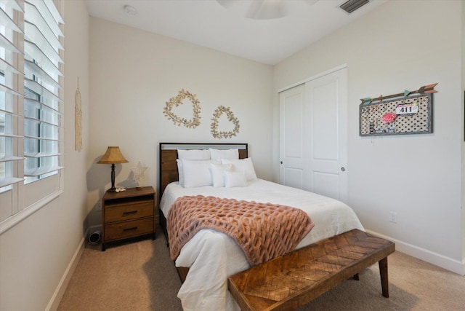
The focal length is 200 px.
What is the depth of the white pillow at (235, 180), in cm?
262.5
